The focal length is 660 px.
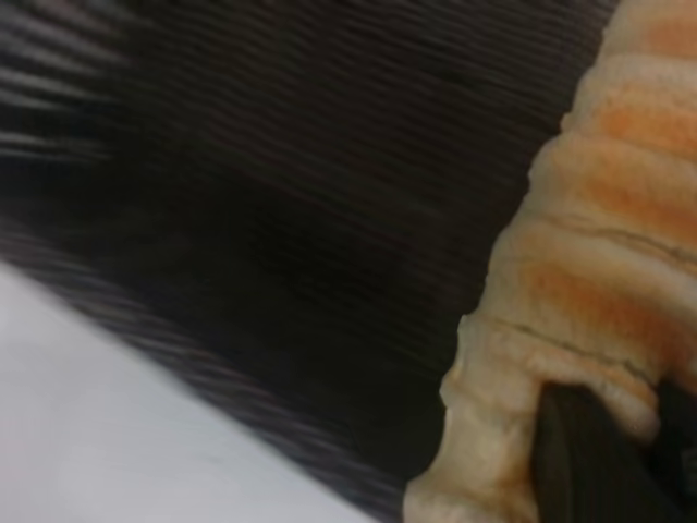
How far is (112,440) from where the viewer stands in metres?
0.329

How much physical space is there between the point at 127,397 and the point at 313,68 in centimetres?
18.3

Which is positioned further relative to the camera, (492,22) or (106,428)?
(106,428)

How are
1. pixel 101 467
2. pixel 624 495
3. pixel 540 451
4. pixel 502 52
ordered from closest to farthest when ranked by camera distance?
pixel 624 495, pixel 540 451, pixel 502 52, pixel 101 467

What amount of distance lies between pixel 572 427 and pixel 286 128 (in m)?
0.237

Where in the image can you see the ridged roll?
(588, 274)

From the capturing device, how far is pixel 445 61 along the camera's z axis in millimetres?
301

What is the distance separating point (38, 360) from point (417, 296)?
0.195m

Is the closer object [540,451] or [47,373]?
[540,451]

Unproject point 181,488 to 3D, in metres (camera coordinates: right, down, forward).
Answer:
(-0.077, 0.106, 0.320)

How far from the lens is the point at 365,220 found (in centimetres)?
30.3

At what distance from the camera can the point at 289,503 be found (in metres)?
0.309

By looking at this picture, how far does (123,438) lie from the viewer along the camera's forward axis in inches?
12.92

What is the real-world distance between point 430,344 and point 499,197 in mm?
71

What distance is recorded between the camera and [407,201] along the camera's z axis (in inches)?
11.83

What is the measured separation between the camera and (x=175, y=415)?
0.322 meters

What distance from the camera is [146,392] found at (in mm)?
326

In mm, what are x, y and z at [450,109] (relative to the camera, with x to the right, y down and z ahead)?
(49, -71, 300)
